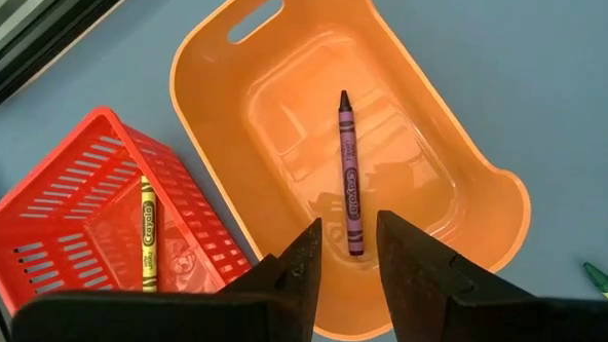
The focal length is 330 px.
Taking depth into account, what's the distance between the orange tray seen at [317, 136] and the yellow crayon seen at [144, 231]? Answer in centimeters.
Approx. 13.1 cm.
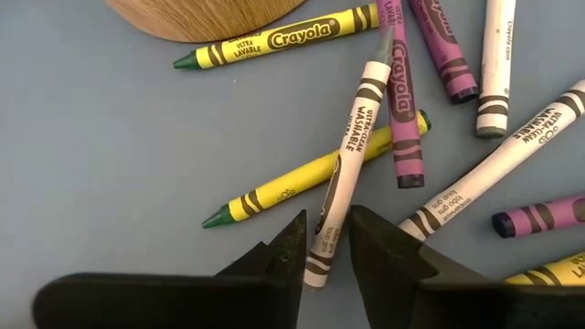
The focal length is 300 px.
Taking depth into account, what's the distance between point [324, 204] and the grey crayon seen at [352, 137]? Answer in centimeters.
Approx. 2.4 cm.
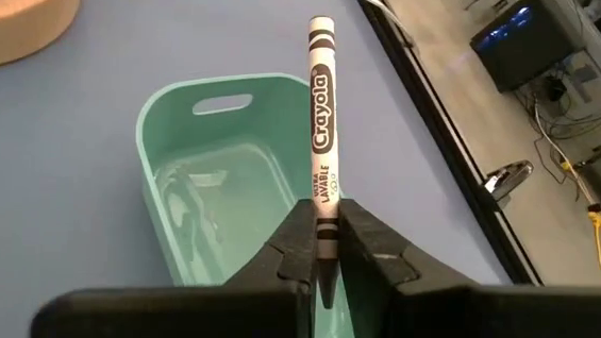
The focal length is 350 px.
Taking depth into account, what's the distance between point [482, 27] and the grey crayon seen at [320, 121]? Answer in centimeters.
Approx. 315.0 cm.
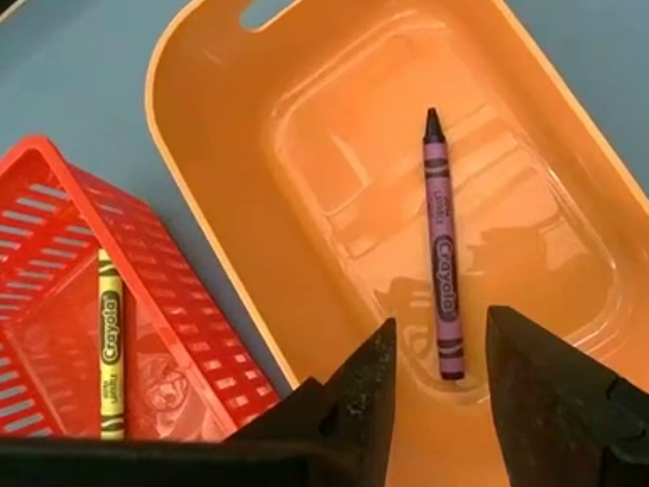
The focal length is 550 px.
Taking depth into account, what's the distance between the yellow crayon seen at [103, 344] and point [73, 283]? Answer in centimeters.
Approx. 3.3 cm.
